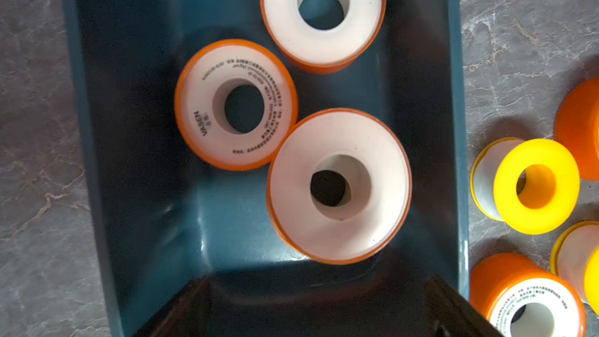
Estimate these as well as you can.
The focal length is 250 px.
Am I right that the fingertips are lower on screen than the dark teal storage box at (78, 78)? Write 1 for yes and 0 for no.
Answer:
1
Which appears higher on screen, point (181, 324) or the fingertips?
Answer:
The fingertips
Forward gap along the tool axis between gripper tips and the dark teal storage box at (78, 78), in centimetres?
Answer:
Approximately 4 centimetres
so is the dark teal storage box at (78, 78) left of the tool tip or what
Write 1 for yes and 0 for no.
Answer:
1
